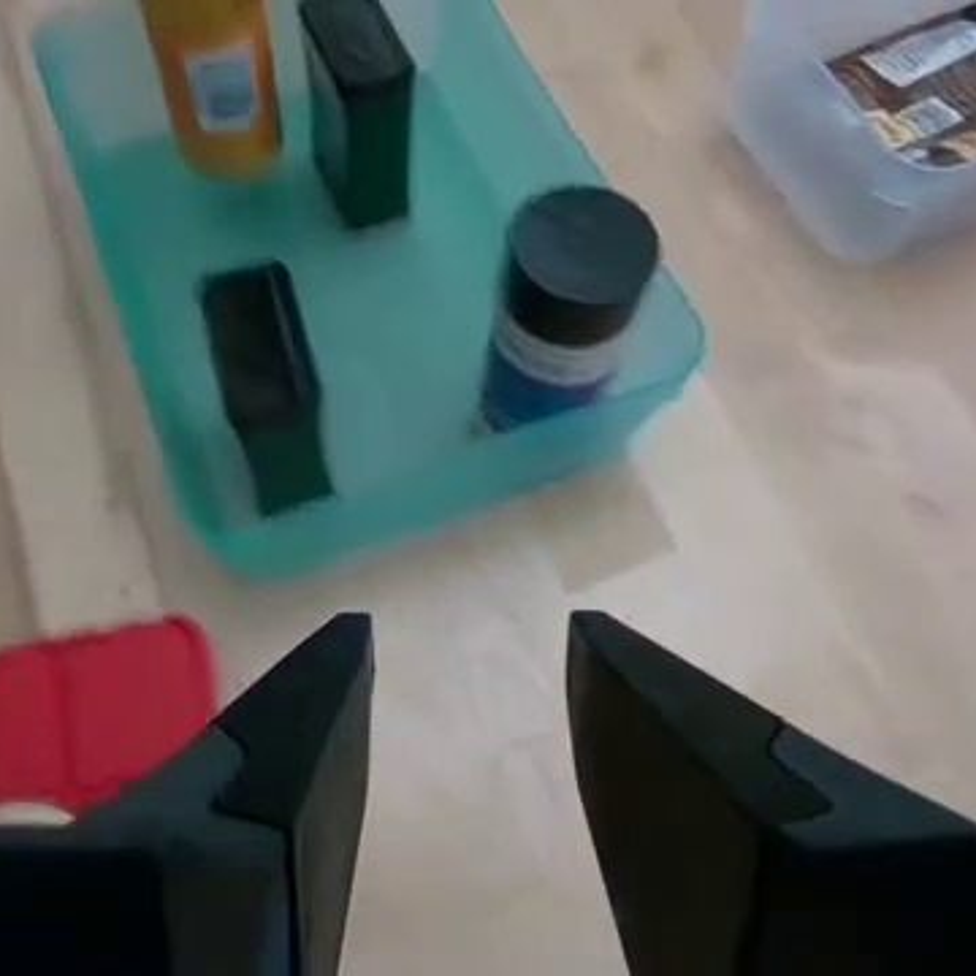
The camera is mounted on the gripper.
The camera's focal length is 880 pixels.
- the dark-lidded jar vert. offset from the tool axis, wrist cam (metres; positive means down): -0.035
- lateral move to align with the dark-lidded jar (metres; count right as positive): +0.046
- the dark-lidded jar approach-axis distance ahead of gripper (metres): 0.168
